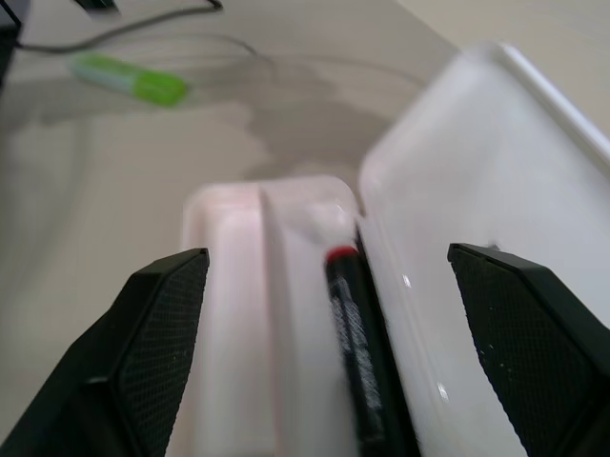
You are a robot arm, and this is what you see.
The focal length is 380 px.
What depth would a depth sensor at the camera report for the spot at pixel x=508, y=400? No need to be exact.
The depth is 7cm.
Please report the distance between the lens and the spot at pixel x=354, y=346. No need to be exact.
I'd estimate 16cm.
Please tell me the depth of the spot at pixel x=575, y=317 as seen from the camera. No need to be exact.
6cm.
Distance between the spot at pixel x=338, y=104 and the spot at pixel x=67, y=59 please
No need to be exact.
Just about 24cm.
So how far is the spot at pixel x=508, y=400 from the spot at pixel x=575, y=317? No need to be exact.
The distance is about 2cm.
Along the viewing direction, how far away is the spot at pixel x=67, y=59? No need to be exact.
It's about 33cm away.
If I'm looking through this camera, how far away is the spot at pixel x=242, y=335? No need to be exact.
Somewhere near 18cm.
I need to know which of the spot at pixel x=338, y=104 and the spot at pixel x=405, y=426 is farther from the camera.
The farther one is the spot at pixel x=338, y=104.
